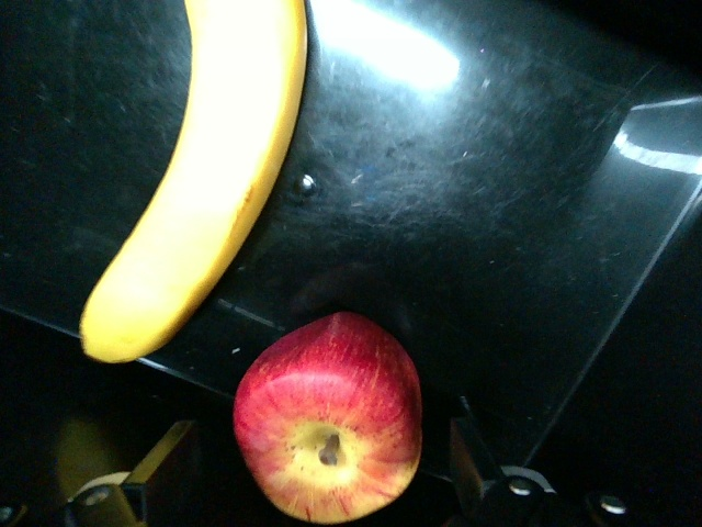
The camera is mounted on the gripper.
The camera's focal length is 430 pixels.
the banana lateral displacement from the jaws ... Left by 0.9 inches.
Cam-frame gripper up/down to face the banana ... Up.
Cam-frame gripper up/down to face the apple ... Up.
